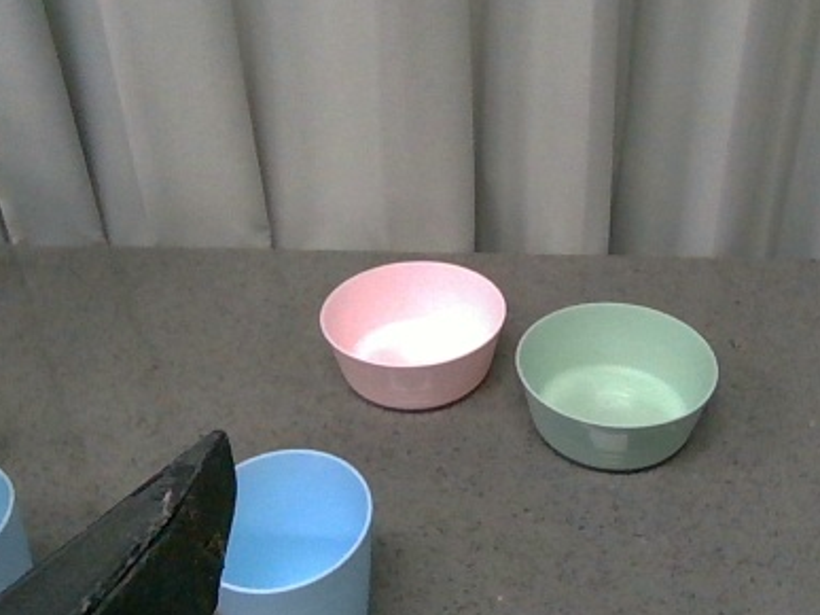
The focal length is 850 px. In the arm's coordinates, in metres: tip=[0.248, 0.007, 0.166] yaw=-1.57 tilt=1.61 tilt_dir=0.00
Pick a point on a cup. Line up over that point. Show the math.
Cup: at (297, 552)
Going straight down, the gripper lands: below the picture
Error right in the picture ≈ -0.111 m
Error up in the picture ≈ 0.216 m
Picture right, in the arm's axes = (cos(yaw), sin(yaw)) = (cos(-1.57), sin(-1.57)) = (0.001, -1.000)
Picture up, in the arm's axes = (-sin(yaw), cos(yaw)) = (1.000, 0.001)
Move = error right × picture right + error up × picture up = -0.111 × (0.001, -1.000) + 0.216 × (1.000, 0.001) = (0.216, 0.111) m
Target = tip + move = (0.248, 0.007) + (0.216, 0.111) = (0.464, 0.118) m
Distance to move = √(0.216² + 0.111²) = 0.243 m
Already lined up (within 0.02 m)? 0.243 ≥ 0.02, so no
